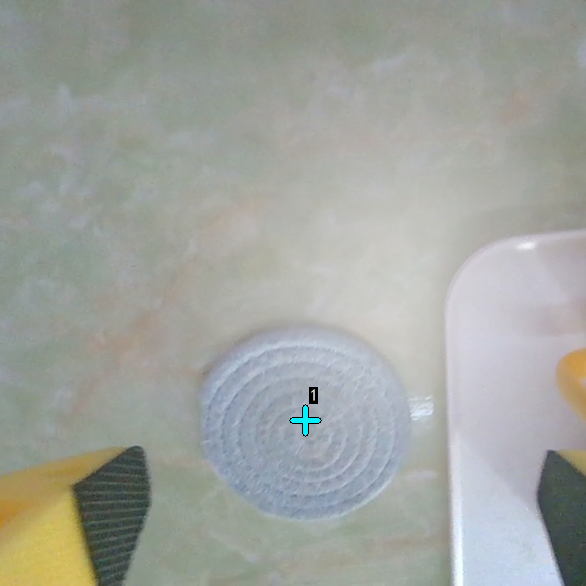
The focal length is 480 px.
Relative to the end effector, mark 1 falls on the left.
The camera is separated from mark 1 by 24 cm.
